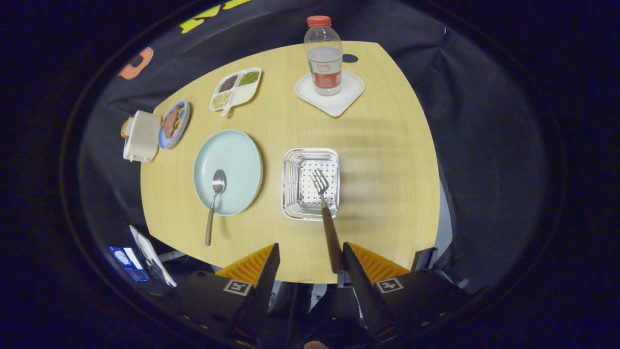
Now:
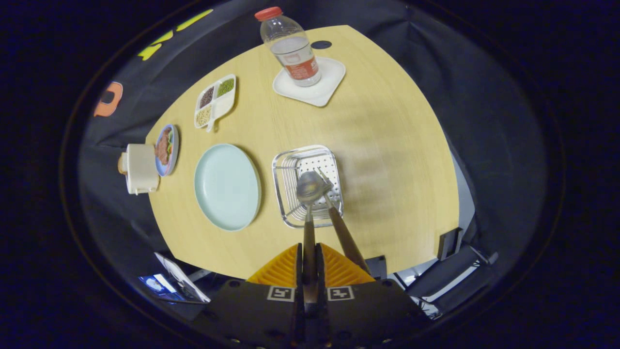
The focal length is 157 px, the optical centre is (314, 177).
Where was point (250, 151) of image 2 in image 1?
[259, 143]
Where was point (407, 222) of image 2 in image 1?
[388, 234]
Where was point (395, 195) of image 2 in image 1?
[382, 207]
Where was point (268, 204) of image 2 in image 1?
[265, 195]
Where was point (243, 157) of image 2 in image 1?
[252, 146]
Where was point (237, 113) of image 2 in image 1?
[255, 105]
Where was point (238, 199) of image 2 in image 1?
[235, 186]
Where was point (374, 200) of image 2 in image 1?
[363, 210]
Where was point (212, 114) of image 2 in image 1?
[230, 100]
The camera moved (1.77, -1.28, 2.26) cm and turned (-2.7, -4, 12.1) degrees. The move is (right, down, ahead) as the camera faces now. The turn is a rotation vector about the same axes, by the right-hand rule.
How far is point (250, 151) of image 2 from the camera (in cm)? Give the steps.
Same point in image 1: (259, 143)
Lens distortion: too large to triangulate
Depth: about 30.0 cm
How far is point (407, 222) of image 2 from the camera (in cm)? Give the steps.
Same point in image 1: (388, 234)
Lens distortion: too large to triangulate
Depth: about 23.4 cm
